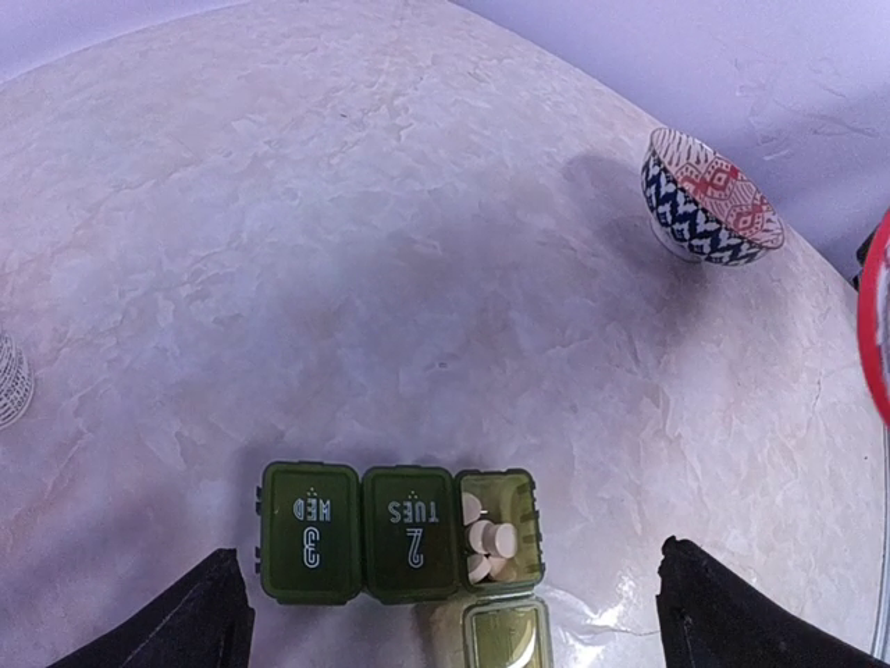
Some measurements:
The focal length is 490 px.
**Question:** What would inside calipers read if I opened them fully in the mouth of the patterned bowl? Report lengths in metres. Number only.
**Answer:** 0.111

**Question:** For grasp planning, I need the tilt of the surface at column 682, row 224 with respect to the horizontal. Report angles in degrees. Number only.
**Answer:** 68

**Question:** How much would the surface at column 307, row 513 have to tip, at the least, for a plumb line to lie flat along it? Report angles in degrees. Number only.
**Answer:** 85

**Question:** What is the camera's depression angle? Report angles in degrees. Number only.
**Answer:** 51

